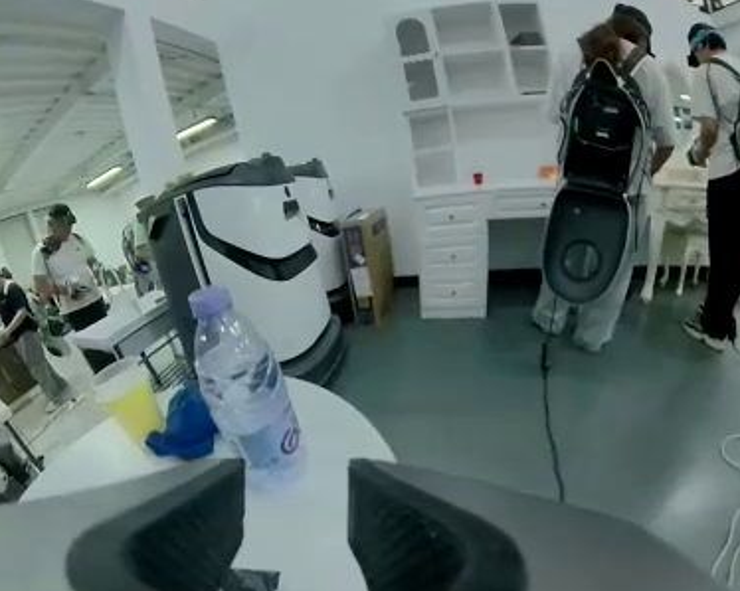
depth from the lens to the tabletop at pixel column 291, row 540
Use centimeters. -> 19.5
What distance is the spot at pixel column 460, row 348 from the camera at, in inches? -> 62.6
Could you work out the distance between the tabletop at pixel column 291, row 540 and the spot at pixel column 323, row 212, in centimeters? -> 178.6
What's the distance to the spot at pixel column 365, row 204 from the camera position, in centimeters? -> 219.1
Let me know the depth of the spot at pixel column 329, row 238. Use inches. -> 72.6
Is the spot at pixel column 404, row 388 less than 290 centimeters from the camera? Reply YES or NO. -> YES
